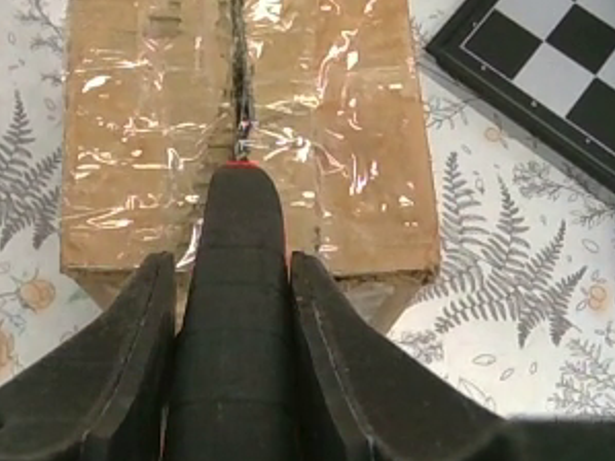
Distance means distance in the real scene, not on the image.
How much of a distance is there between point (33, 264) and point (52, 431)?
15.08 inches

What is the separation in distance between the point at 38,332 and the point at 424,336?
0.206m

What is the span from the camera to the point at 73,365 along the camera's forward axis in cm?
9.2

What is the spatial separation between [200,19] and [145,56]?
0.021 metres

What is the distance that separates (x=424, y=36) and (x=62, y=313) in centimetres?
27.1

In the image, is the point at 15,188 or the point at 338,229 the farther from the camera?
the point at 15,188

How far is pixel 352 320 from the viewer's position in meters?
0.112

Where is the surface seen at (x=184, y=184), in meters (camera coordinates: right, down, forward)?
(-0.035, -0.013, 0.229)

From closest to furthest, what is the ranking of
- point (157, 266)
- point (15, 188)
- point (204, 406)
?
point (204, 406) < point (157, 266) < point (15, 188)

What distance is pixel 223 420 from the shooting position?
0.367 ft

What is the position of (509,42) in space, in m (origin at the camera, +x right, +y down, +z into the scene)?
(0.118, -0.111, 0.479)

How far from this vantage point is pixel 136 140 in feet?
0.759

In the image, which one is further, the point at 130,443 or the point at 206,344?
the point at 206,344

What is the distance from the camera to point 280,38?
0.802 feet

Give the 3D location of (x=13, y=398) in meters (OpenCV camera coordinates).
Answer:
(-0.030, 0.017, 0.082)

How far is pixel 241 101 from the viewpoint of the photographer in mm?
238

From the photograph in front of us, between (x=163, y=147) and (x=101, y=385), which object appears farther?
(x=163, y=147)

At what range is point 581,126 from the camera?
46.7cm

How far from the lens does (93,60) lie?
23.7cm

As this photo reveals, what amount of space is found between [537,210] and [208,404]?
387mm

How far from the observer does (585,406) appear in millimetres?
441

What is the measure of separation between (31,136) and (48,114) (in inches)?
0.66

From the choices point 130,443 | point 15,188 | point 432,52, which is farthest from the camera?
point 432,52
